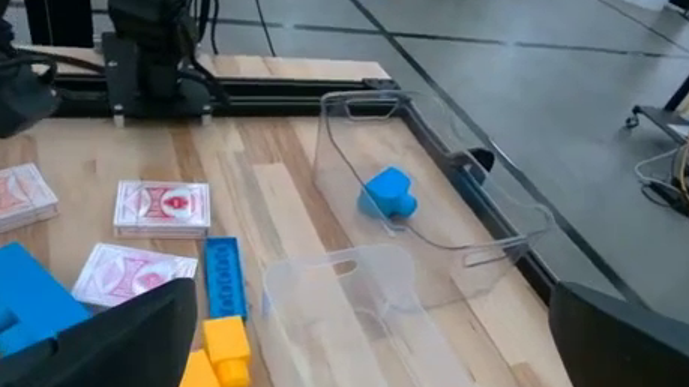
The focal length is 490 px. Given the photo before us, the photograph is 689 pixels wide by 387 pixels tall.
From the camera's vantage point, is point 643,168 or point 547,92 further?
point 547,92

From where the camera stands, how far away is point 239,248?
1.639ft

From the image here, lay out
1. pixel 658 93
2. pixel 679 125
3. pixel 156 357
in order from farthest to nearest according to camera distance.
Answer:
pixel 658 93 > pixel 679 125 > pixel 156 357

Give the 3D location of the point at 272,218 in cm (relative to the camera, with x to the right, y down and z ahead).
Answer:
(-8.1, 2.8, 54.6)

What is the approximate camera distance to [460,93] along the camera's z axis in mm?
3045

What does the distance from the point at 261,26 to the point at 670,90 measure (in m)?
3.228

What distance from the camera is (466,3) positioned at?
14.823 feet

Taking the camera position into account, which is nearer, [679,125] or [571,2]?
[679,125]

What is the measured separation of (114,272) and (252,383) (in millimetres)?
155

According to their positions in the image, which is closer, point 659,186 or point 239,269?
point 239,269

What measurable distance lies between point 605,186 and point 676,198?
40.6 cm

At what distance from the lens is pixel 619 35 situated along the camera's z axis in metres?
4.762

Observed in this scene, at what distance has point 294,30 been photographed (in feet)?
10.401

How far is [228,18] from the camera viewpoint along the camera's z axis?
3.072 m

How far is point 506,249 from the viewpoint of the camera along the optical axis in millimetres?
480

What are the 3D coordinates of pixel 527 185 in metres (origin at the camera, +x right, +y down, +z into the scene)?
(0.898, -0.038, 2.438)

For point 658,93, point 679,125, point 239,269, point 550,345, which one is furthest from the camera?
point 658,93

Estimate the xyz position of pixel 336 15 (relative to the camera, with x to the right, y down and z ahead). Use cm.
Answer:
(-5.7, -126.9, 356.5)

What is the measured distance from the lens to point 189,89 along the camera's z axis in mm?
654

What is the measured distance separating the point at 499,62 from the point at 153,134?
3.390 m

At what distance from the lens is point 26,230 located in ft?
1.474

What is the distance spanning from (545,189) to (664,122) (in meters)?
1.274

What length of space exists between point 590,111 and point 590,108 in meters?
0.054
